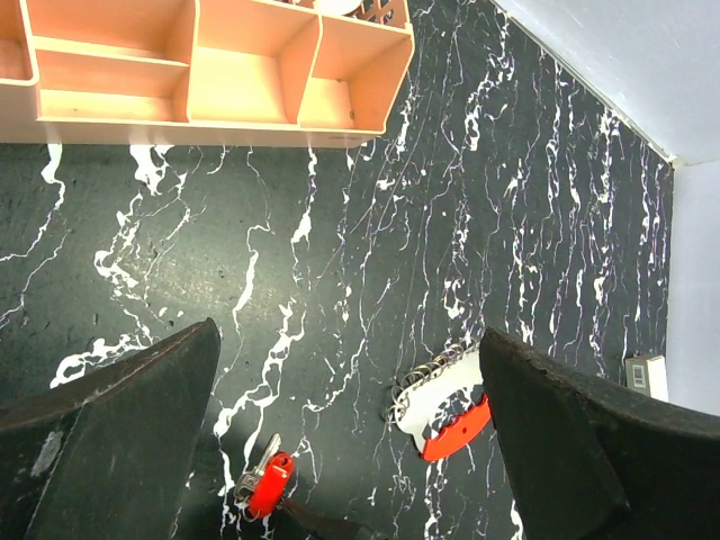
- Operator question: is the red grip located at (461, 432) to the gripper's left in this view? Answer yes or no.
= No
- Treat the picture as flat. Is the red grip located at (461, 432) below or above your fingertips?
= Below
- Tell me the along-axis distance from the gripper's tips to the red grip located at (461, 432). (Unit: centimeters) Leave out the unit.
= 8.5
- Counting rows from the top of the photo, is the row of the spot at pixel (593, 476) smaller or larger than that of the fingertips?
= Larger
